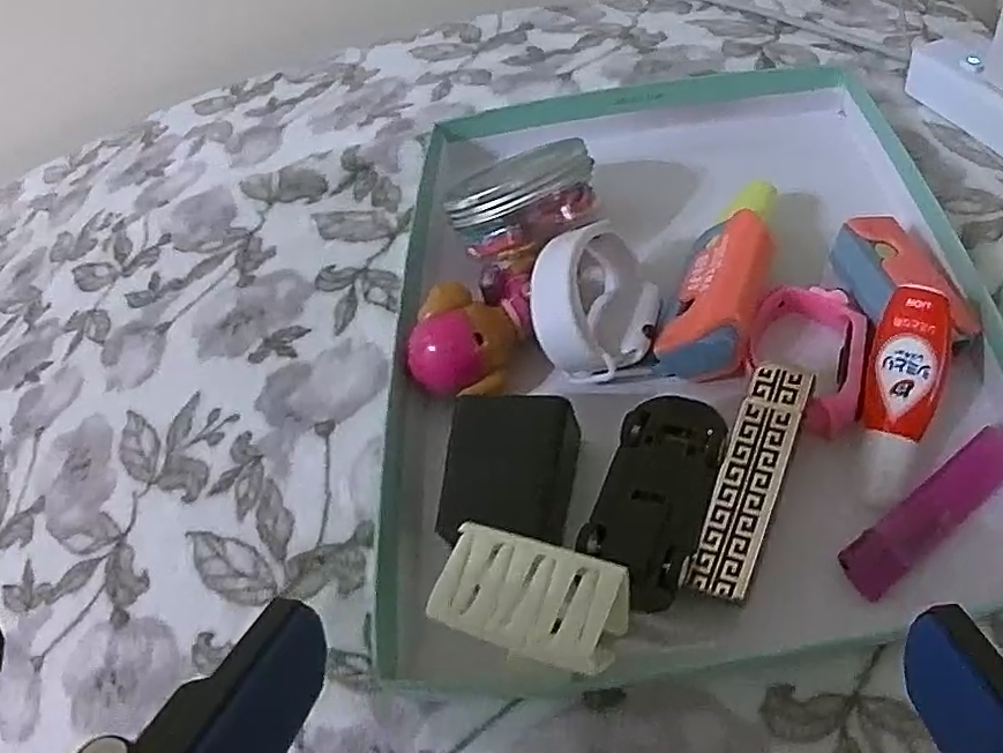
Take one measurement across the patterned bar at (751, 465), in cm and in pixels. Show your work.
Real size ≈ 7.9 cm
Endpoints: (709, 597), (783, 366)
Size in the image = √((783 - 709)² + (597 - 366)²) = 243 px
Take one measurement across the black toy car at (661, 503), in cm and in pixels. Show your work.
Real size ≈ 3.4 cm
Endpoints: (604, 481), (703, 520)
Size in the image = √((703 - 604)² + (520 - 481)²) = 106 px
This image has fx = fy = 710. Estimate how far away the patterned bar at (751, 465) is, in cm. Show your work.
Depth = focal length × real size / size in the image = 710 × 7.9 / 243 = 23.1 cm
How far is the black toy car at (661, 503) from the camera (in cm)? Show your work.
Depth = focal length × real size / size in the image = 710 × 3.4 / 106 = 22.8 cm
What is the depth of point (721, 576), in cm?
21.2
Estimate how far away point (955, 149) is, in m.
0.34
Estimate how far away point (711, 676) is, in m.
0.21
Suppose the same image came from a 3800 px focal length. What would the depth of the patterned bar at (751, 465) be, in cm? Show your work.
Depth = focal length × real size / size in the image = 3800 × 7.9 / 243 = 123.5 cm
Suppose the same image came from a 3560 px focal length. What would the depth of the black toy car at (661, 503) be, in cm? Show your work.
Depth = focal length × real size / size in the image = 3560 × 3.4 / 106 = 114.2 cm
